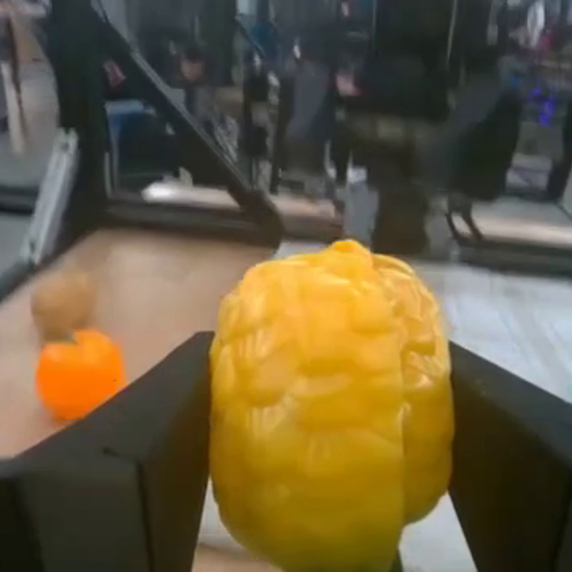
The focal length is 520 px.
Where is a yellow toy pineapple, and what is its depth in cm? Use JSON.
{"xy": [329, 347], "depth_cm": 8.1}
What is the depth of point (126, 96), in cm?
55.1
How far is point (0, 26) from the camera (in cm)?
355.6
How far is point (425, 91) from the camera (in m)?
0.28
